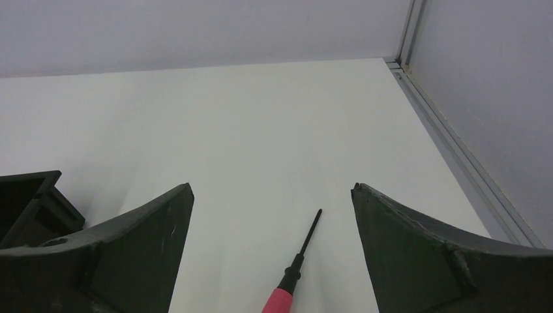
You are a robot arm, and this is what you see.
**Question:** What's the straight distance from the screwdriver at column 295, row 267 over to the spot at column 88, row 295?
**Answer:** 0.239 m

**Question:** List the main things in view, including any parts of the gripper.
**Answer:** two dark gripper fingers, a red-handled tool, a black object, a pale flat surface, grey walls or panels

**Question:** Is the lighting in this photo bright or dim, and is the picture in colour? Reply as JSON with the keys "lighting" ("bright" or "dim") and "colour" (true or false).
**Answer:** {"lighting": "dim", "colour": true}

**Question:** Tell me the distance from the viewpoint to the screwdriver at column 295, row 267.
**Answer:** 0.284 m

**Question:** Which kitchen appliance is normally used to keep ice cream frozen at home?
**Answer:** a freezer

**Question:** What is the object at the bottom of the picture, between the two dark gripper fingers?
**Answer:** a screwdriver

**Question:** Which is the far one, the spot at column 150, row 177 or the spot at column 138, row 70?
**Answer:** The spot at column 138, row 70

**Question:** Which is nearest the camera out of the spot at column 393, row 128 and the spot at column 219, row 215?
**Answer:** The spot at column 219, row 215

